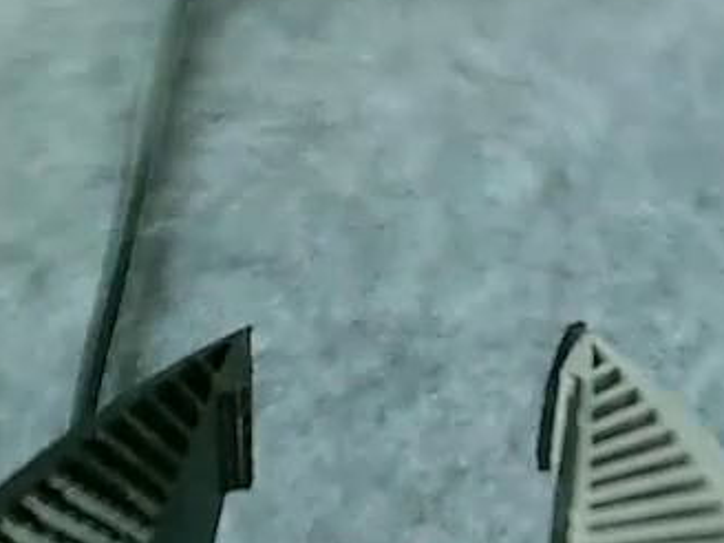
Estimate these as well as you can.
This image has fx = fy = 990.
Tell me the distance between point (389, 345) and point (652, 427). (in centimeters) 6.1 cm
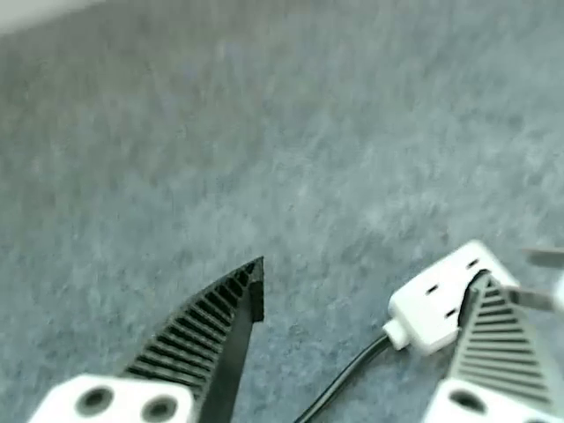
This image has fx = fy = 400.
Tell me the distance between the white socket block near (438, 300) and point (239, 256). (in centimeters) 10.0 cm
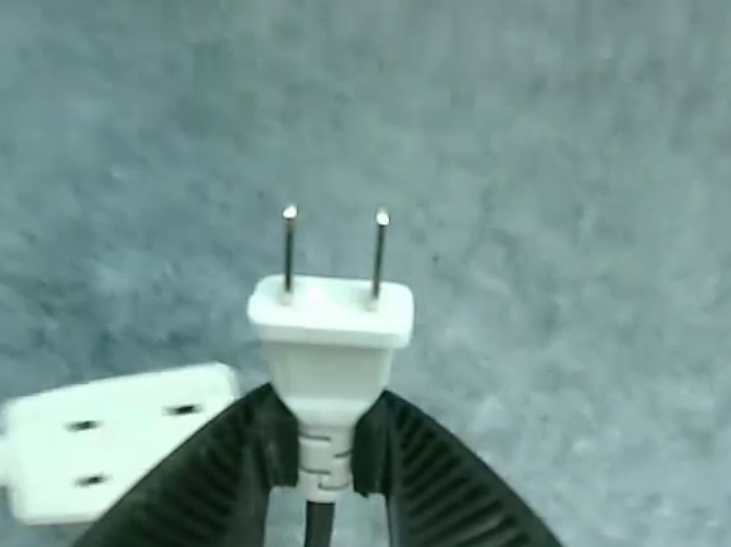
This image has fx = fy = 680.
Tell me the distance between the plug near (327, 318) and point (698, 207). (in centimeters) 12.6 cm
